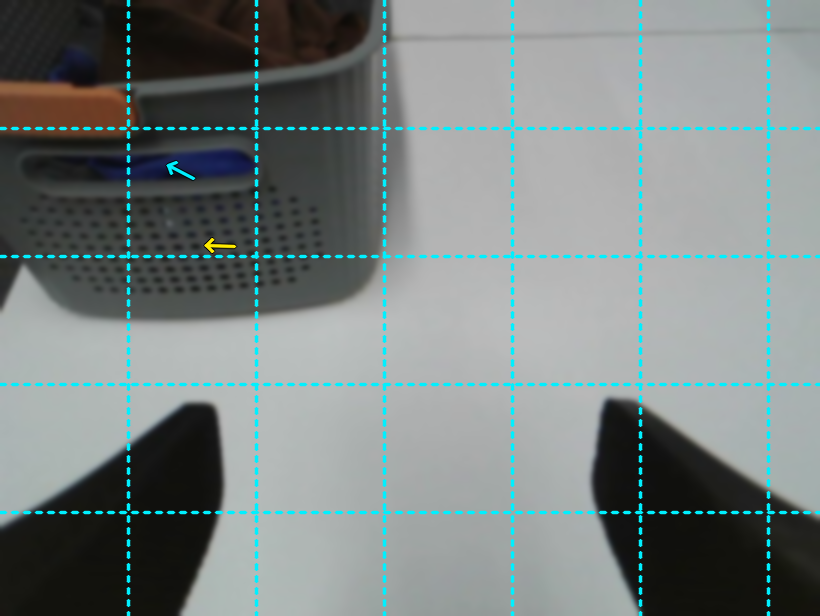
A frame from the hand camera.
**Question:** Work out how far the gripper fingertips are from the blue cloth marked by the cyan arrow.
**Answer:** 0.26 meters

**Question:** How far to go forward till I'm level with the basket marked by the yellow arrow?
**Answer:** 0.26 meters

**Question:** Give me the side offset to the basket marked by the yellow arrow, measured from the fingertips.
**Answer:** left: 0.12 meters

